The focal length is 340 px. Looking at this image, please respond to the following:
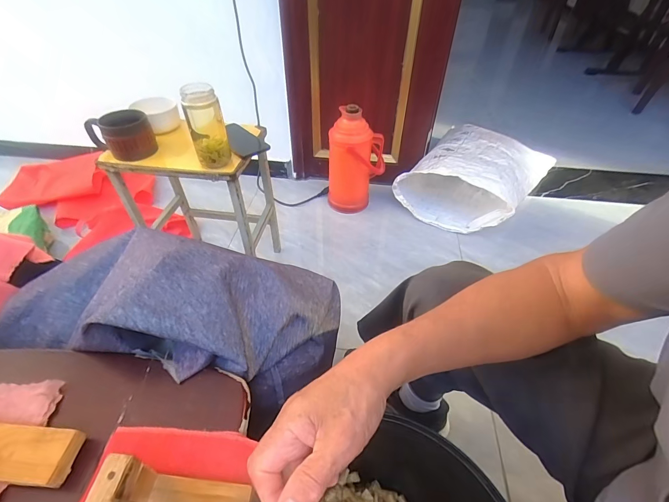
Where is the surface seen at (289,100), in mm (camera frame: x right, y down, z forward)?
(-162, -537, 1198)

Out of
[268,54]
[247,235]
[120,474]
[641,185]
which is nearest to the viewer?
[120,474]

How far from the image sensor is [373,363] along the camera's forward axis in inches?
10.61

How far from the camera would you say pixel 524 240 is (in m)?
1.259

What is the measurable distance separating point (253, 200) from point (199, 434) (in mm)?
1071

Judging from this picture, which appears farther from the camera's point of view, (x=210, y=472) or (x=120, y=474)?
(x=210, y=472)

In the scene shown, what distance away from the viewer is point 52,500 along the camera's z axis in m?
0.310

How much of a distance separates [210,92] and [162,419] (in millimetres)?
541

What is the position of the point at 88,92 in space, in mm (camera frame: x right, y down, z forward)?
(-1059, -679, 1448)

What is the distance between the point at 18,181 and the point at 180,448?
61.45 inches

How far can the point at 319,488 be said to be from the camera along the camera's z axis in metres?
0.223

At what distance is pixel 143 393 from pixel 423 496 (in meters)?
0.481

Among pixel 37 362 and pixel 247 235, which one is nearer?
pixel 37 362

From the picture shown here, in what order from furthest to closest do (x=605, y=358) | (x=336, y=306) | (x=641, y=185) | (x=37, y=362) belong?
(x=641, y=185)
(x=336, y=306)
(x=37, y=362)
(x=605, y=358)

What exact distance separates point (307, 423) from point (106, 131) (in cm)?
72.2

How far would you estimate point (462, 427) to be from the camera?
2.427 feet

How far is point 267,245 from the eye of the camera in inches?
44.40

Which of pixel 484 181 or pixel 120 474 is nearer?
pixel 120 474

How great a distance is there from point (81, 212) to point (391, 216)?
3.752ft

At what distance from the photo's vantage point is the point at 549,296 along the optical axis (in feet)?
1.048

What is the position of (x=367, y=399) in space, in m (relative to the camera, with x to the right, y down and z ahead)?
(0.025, 0.111, 0.253)

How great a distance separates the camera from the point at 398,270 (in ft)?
3.667

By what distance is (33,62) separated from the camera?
1352 mm
